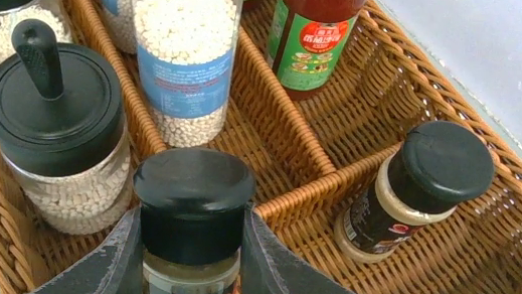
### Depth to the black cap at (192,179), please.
13.9 cm

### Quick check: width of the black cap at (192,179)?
3.2 cm

